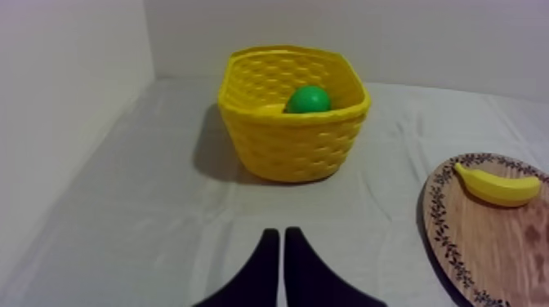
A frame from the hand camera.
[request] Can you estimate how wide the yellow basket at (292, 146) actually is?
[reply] Roughly 6.4 inches.
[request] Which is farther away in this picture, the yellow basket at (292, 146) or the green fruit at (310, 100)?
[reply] The green fruit.
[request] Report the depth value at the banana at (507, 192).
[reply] Roughly 12.8 inches.
